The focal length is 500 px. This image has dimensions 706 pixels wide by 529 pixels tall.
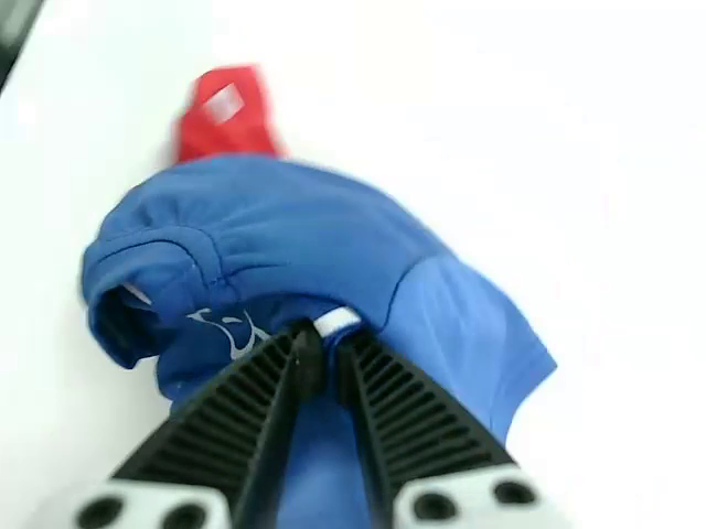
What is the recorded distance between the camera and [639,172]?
27.8 centimetres

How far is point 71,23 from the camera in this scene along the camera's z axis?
368 mm

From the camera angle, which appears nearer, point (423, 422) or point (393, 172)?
point (423, 422)

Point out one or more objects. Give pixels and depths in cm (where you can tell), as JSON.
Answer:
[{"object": "red shirt", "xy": [225, 109], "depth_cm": 30.0}, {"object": "small white tag", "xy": [337, 322], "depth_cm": 12.7}, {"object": "blue shirt", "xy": [299, 237]}]

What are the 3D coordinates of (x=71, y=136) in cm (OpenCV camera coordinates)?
(-19.6, -9.0, 34.9)

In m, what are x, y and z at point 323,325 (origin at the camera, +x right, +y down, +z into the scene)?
(-0.007, 0.016, 0.126)

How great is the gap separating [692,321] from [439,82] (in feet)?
0.635

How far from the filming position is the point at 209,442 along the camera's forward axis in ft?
0.292

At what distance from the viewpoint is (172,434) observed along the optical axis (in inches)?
3.50

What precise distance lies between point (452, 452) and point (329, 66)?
0.943 feet

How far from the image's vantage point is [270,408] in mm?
99

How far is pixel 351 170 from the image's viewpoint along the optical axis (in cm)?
30.6

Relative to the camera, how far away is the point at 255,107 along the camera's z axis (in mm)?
306

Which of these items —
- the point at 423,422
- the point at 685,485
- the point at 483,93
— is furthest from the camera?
the point at 483,93

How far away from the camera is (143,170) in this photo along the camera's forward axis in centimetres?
33.3

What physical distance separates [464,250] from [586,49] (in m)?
0.141

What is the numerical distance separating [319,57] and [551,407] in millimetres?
252
